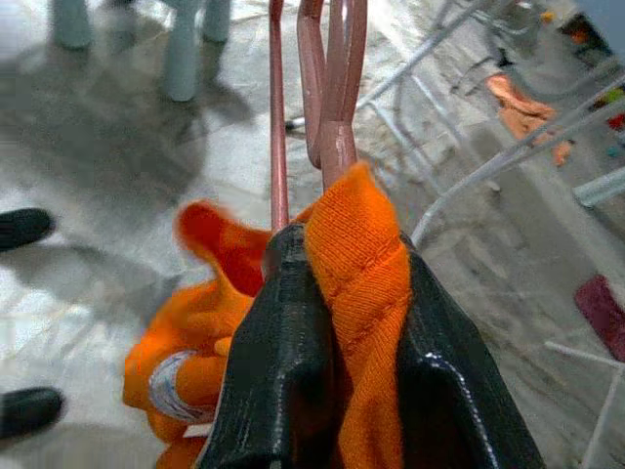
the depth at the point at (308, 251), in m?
~0.069 m
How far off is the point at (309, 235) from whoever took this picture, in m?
~0.068 m
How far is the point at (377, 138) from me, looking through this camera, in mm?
~1186 mm
